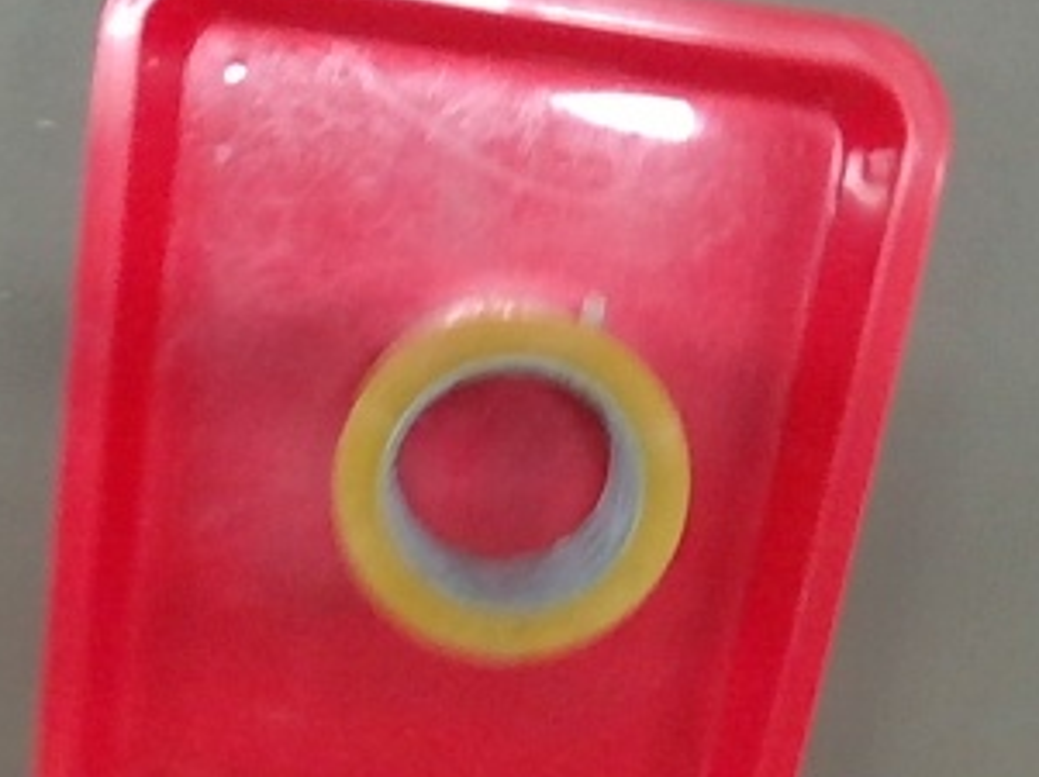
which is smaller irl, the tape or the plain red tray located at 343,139 tape
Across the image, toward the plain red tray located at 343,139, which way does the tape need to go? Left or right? left
